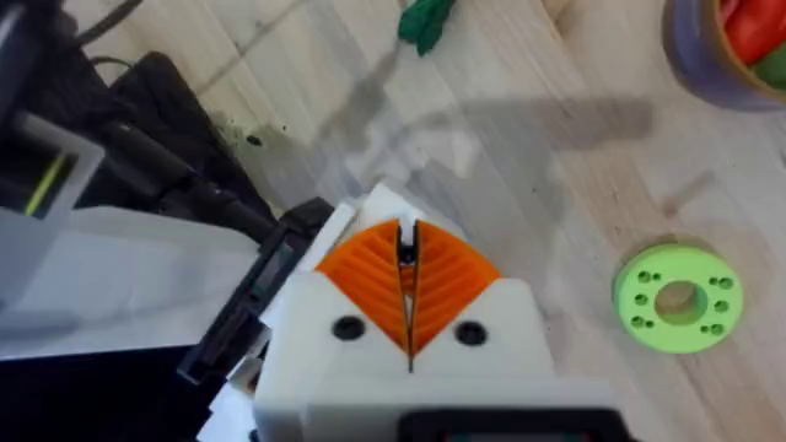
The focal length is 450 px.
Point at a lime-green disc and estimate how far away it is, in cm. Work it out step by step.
Location: (683, 330)
Edges: (677, 244), (677, 352)
Apparent span = 352 − 244 = 108 px
True span ≈ 8.8 cm
Depth = focal length × true span ÷ apparent span = 450 × 8.8 ÷ 108 = 36.7 cm
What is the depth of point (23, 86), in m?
0.10
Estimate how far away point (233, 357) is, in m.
0.24
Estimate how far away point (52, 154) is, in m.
0.11
